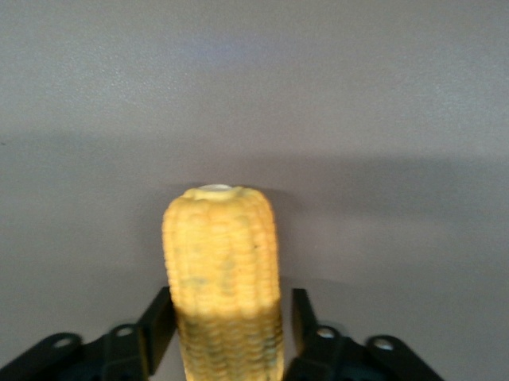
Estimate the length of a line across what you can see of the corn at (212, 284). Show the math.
Actual size ≈ 4.6 cm
Opposite edges: (170, 287), (278, 280)
Size in the image = √((278 − 170)² + (287 − 280)²) = 108 px
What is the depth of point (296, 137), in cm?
15.0
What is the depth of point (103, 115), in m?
0.152
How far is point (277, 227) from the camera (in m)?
0.160
